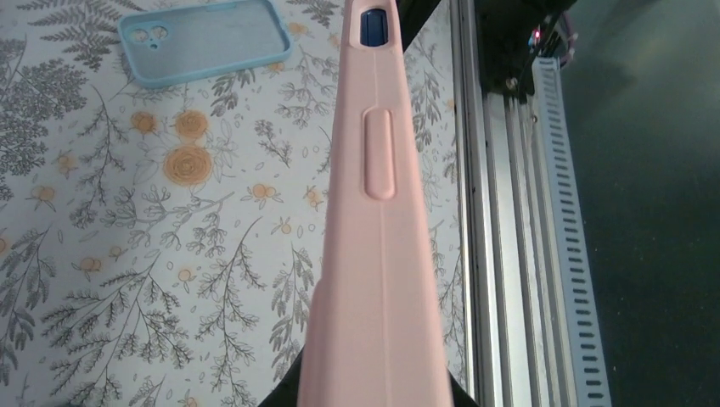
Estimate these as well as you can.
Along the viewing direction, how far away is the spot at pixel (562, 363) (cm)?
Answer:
35 cm.
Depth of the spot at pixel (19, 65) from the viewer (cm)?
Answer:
31 cm.
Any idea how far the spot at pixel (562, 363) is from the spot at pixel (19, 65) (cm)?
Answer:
56 cm.
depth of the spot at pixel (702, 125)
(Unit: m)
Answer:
0.53 m.
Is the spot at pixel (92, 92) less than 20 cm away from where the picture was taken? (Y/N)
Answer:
N.
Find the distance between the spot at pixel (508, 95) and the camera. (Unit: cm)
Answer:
45 cm.
